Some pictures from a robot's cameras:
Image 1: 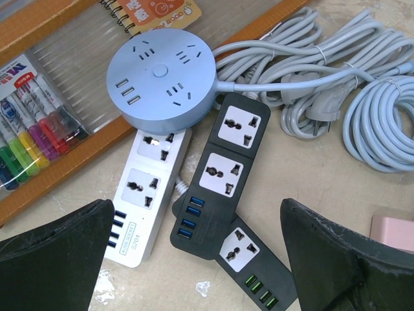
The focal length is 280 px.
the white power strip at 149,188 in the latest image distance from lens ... 283 mm
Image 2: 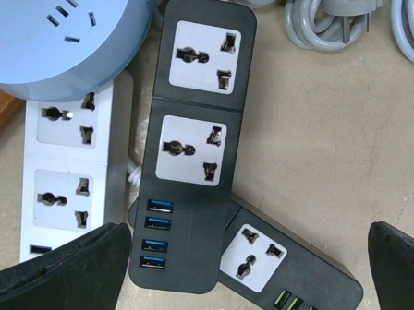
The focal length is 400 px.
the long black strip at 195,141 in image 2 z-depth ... 215 mm
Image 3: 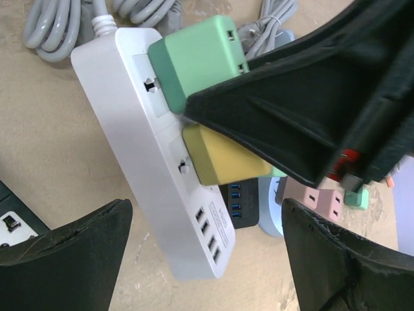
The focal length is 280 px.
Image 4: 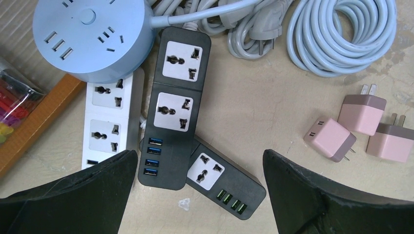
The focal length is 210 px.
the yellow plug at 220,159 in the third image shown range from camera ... 166 mm
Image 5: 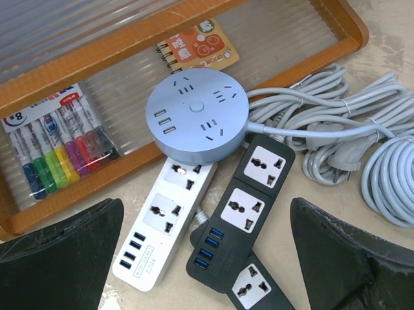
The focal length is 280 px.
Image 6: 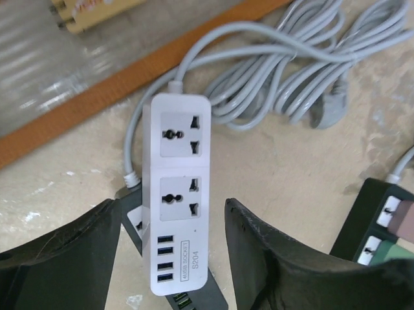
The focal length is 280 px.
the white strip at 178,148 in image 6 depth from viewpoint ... 210 mm
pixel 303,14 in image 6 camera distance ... 281 mm
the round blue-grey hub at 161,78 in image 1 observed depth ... 268 mm
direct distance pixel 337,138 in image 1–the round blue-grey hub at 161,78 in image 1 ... 218 mm
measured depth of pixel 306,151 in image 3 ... 136 mm
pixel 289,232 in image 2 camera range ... 266 mm
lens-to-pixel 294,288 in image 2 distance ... 249 mm
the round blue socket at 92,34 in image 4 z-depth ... 187 mm
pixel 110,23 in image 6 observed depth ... 239 mm
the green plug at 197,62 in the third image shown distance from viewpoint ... 145 mm
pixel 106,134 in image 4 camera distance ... 225 mm
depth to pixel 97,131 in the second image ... 237 mm
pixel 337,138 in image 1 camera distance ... 333 mm
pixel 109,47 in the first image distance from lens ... 329 mm
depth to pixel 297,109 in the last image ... 255 mm
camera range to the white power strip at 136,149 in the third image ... 154 mm
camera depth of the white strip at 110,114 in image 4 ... 222 mm
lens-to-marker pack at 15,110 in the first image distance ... 294 mm
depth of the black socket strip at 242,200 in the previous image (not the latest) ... 274 mm
